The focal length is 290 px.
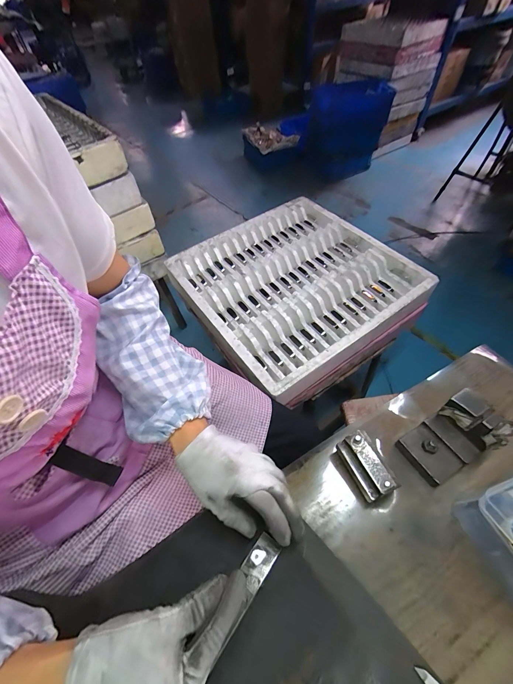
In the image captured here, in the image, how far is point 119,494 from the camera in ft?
1.299

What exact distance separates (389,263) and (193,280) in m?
0.569

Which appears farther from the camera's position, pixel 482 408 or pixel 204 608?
pixel 482 408

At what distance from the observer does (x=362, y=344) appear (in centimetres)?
70.7

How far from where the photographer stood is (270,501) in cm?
29.2

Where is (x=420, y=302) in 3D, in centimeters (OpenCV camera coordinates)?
(43.6, -10.6, 76.6)

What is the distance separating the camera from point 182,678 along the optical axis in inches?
7.60

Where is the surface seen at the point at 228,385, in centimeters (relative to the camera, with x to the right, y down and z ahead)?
(-5.5, 8.7, 57.0)

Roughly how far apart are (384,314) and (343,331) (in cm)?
10.5

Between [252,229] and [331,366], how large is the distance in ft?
1.760

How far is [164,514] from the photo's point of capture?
16.08 inches

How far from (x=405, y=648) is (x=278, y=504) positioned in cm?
17.2

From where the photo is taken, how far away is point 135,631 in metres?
0.200

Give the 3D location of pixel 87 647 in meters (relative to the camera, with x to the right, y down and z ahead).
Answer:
(-0.115, 0.209, 0.196)

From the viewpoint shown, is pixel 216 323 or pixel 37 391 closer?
pixel 37 391

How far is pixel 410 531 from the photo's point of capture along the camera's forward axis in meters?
0.325

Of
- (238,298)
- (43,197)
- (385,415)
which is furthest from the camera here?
(238,298)

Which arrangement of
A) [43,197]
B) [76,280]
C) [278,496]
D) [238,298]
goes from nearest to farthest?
[43,197] → [76,280] → [278,496] → [238,298]

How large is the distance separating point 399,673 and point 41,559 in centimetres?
41.6

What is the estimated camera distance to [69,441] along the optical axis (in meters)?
0.340

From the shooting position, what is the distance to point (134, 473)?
415 mm

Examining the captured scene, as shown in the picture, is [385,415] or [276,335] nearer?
[385,415]

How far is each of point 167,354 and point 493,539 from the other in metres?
0.415
